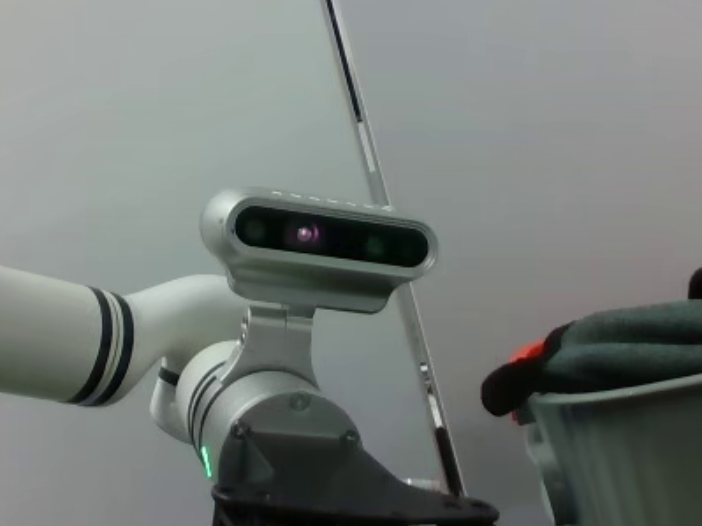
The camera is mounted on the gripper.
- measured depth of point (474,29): 70.6 centimeters
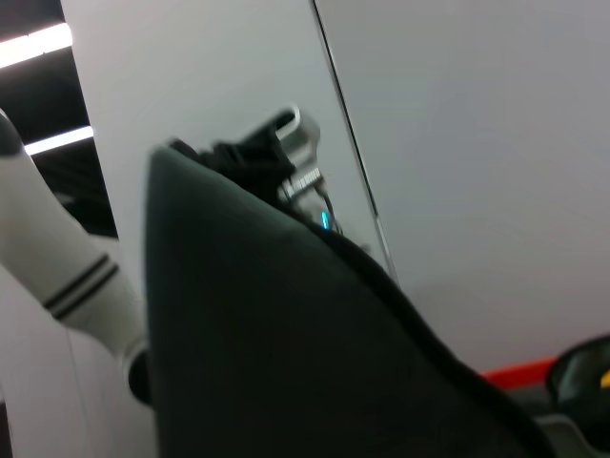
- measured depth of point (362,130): 81.4 centimeters
